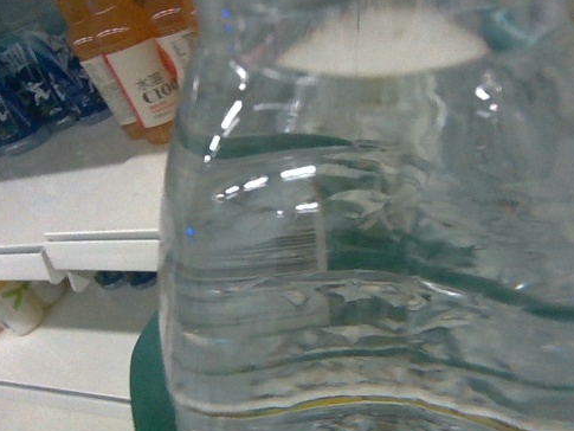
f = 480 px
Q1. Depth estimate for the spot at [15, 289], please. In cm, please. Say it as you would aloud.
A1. Eighty-six centimetres.

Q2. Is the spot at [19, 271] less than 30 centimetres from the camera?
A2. Nope.

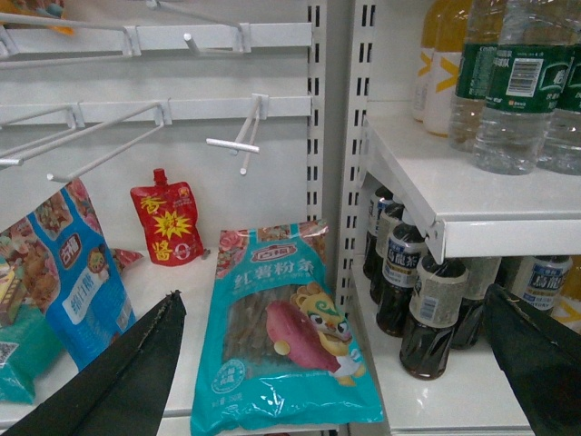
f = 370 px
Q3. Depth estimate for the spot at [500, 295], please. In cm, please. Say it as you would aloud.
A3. Nine centimetres.

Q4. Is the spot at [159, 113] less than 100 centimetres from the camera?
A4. Yep.

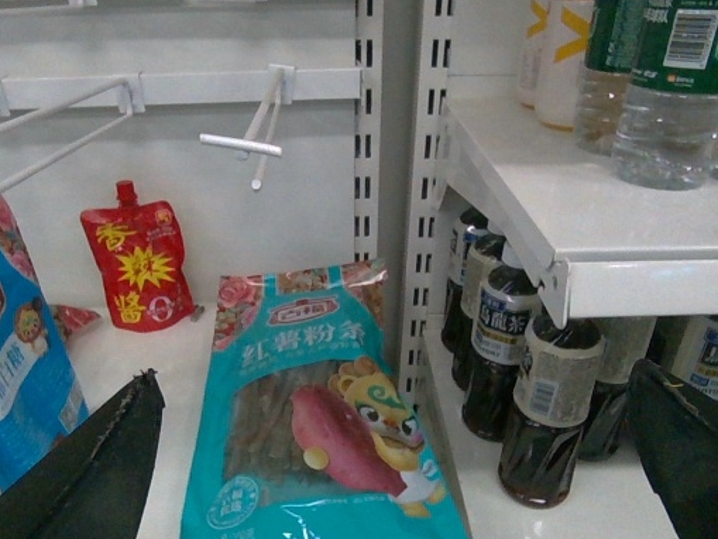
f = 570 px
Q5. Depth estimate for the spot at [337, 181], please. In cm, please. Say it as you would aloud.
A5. Sixty-four centimetres.

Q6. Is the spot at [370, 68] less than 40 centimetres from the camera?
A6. Nope.

